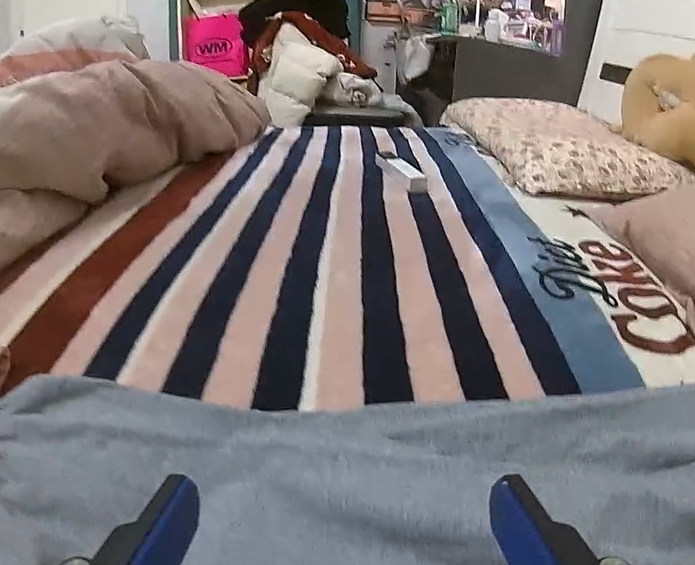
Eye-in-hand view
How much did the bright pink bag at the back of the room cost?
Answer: The photo can't show what the pink bag cost, so I can't tell.
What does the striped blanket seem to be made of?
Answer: It seems to be made of a soft, plush fabric.
How far away from the viewer does the spot at (106, 235) sit? (Unit: millimetres) No need to be exact. Return JSON.
Answer: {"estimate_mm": 503}
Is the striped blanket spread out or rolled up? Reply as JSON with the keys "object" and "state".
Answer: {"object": "striped blanket", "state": "spread out"}
Depth check: which is nearer the camera, the small white box near (402, 171) or the spot near (349, 509)? Return JSON.
Answer: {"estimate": "spot near (349, 509)"}
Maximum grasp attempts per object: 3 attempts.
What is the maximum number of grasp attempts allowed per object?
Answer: The maximum is 3 attempts per object.
Estimate the camera's range to the striped blanket near (292, 282). (Unit: millimetres) No need to be exact. Return JSON.
Answer: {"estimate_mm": 403}
Which of the spot at (531, 202) and the spot at (225, 45) is at the front, depth-wise? Return JSON.
Answer: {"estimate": "spot at (531, 202)"}
